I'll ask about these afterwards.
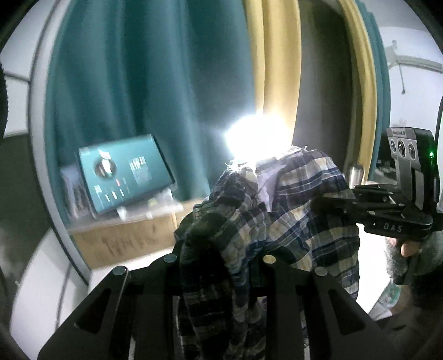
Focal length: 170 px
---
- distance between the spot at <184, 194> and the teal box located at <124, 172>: 0.219 meters
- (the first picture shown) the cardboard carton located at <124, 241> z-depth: 0.325 meters
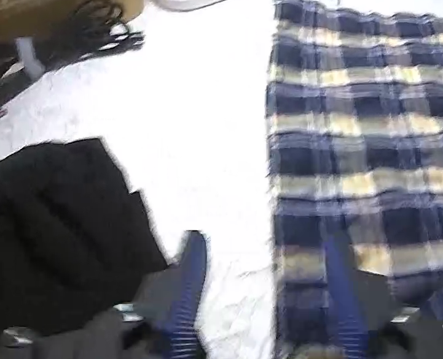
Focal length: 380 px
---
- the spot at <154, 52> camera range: 0.270 meters
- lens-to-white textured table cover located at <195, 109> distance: 0.229 meters
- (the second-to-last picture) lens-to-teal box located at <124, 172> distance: 0.342 meters
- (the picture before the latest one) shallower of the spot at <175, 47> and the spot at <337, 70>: The spot at <175, 47>
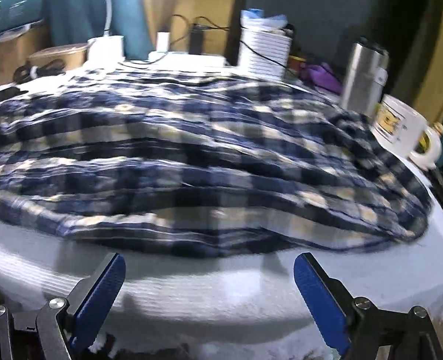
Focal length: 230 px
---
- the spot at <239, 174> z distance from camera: 0.154 meters
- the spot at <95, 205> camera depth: 0.138 meters
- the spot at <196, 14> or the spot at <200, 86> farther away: The spot at <196, 14>
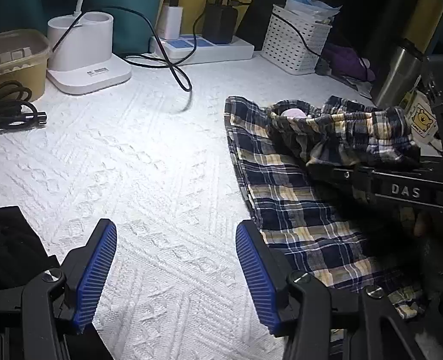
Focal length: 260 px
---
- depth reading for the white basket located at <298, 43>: 0.419 meters
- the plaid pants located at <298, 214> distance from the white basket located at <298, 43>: 0.348 meters
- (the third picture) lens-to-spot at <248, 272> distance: 0.128 meters
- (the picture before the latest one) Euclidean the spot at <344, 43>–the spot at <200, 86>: 0.511 meters
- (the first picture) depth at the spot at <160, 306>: 0.048 meters
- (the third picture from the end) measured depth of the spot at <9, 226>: 0.160 meters
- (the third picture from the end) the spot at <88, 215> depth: 0.168 meters
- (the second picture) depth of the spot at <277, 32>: 0.245 meters
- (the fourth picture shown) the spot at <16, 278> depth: 0.105 meters
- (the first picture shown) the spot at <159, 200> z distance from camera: 0.383 meters
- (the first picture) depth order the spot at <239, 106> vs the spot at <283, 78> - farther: The spot at <283, 78>
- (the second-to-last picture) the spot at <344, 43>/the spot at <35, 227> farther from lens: The spot at <344, 43>
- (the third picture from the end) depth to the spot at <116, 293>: 0.150 meters
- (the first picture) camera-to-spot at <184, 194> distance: 0.525 meters
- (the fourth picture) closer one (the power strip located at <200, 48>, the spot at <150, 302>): The spot at <150, 302>
